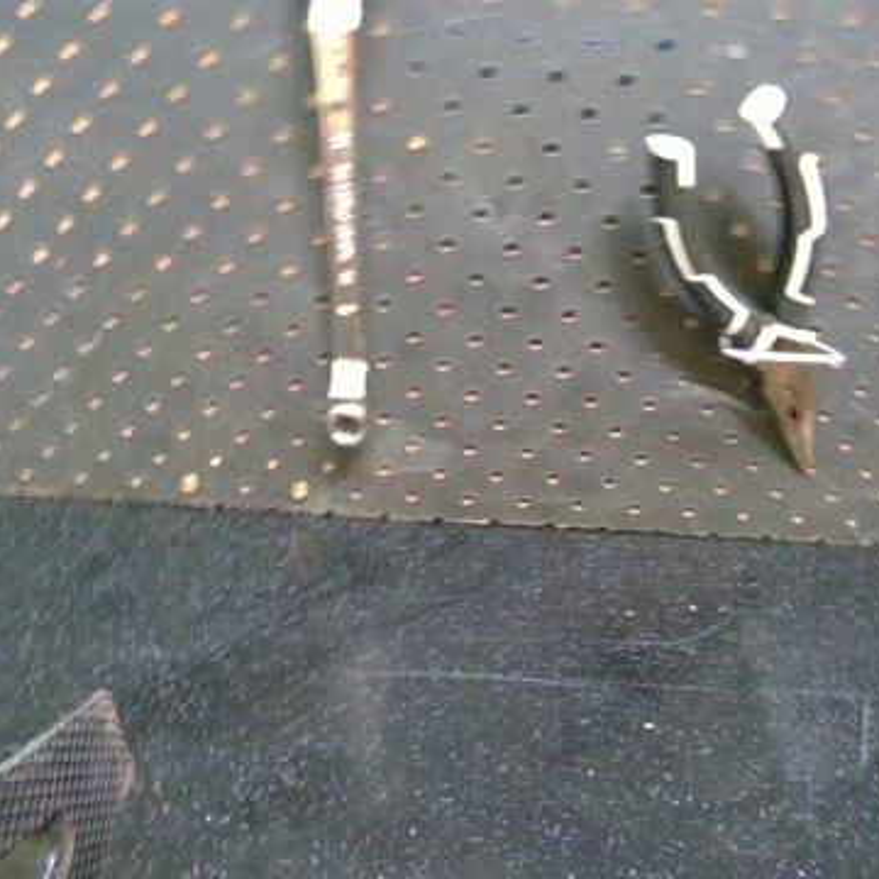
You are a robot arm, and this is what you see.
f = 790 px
* **the pegboard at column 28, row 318 forward distance from tips along the tool axis:** 25 cm
* **L/R of the pegboard w.r.t. gripper:** left
